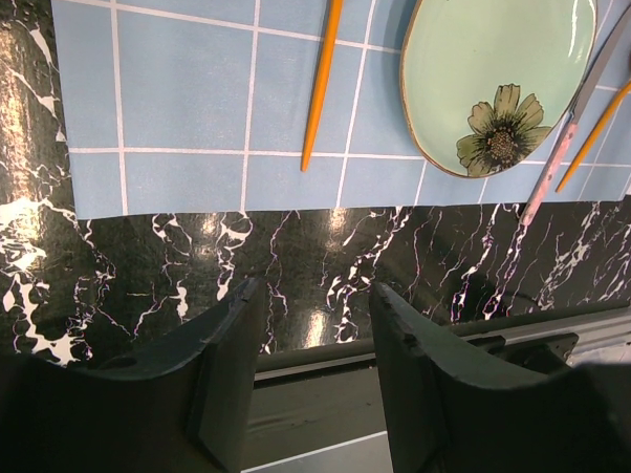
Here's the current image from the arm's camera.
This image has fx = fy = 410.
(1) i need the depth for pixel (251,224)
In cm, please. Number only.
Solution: 32.8
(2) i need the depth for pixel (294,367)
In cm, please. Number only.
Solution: 42.7
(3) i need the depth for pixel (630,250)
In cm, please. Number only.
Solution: 59.9
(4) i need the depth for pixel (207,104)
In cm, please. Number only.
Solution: 27.2
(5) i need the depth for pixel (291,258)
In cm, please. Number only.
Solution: 35.9
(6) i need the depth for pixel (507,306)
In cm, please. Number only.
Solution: 53.4
